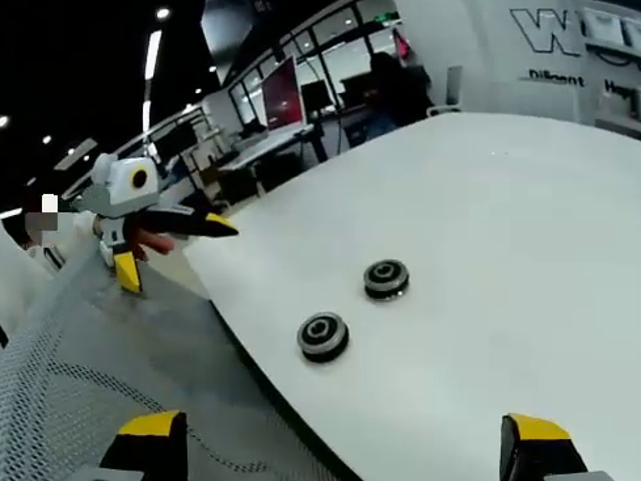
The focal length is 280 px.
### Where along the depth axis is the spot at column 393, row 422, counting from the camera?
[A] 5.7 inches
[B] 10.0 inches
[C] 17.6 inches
A

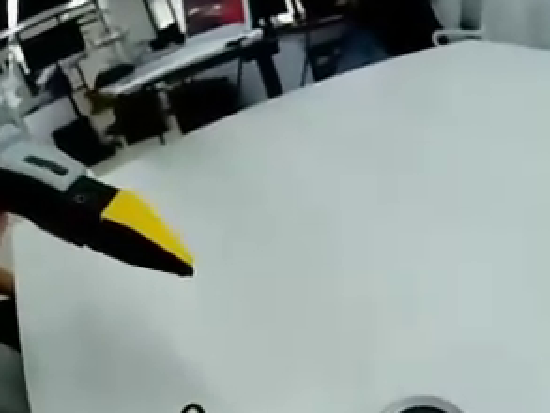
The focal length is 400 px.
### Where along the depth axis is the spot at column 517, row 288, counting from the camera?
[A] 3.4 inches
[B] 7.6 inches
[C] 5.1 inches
B

